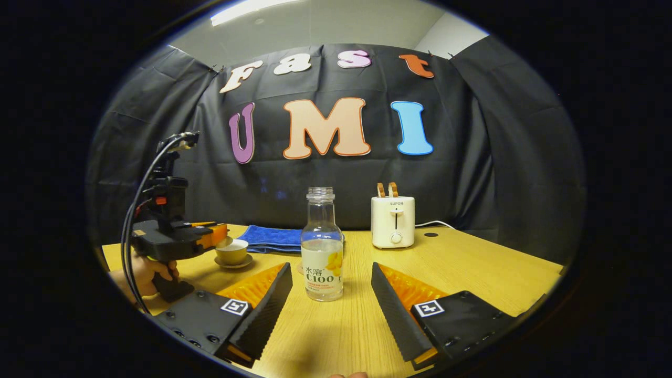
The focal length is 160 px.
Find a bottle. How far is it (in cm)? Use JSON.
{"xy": [321, 232], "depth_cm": 20.6}
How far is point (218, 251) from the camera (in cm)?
26.0
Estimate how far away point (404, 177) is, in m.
0.606
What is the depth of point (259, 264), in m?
0.322
